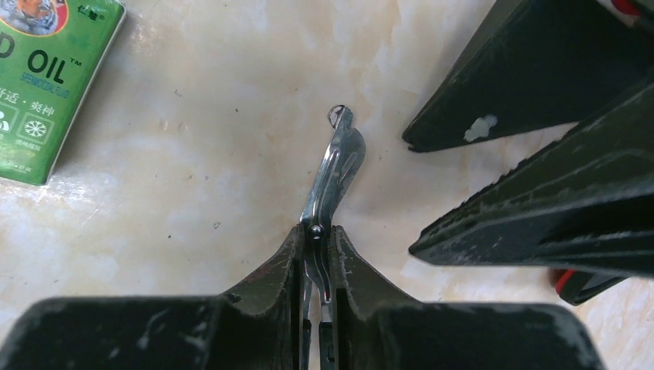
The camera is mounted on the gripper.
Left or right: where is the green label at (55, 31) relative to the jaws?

The answer is left.

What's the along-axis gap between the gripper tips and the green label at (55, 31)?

0.5 cm along the approach axis.

